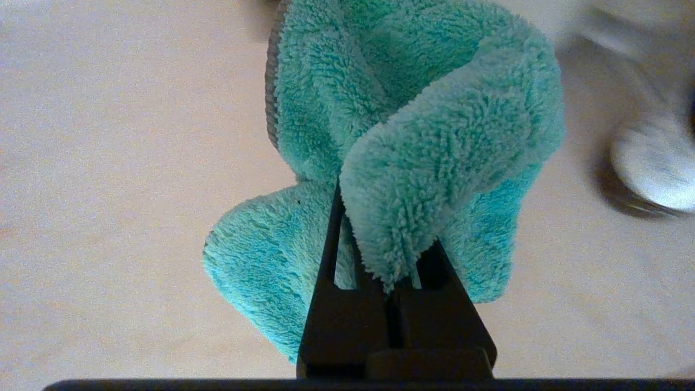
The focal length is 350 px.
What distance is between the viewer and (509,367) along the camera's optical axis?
22.7 cm

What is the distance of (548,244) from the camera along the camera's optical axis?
0.239 m

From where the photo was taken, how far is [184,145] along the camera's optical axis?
302mm

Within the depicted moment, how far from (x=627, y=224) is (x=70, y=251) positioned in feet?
1.431

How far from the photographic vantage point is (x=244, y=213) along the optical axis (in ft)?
0.410

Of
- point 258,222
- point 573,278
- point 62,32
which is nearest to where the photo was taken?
point 258,222

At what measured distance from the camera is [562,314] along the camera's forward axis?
8.99 inches

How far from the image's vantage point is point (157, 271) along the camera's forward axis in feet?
0.969

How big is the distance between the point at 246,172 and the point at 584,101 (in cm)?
26.3

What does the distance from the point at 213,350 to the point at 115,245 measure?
0.127m

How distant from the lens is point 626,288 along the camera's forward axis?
0.224m

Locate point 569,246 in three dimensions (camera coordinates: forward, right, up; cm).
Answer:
(23.6, 15.0, -3.4)

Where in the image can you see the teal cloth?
[412, 146]

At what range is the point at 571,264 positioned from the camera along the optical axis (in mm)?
234

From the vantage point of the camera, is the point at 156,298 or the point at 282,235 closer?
the point at 282,235

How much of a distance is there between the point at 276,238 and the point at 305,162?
0.030 metres

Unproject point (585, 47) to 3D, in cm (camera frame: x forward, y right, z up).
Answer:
(24.5, 16.7, 10.6)

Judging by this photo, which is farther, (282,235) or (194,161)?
(194,161)
